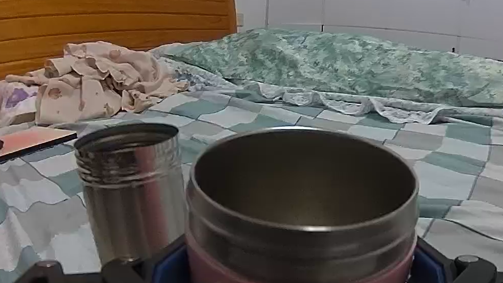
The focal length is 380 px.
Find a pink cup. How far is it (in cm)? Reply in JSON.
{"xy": [302, 241], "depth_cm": 8.6}
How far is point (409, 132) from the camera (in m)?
0.786
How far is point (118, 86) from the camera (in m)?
0.987
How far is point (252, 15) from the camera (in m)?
2.422
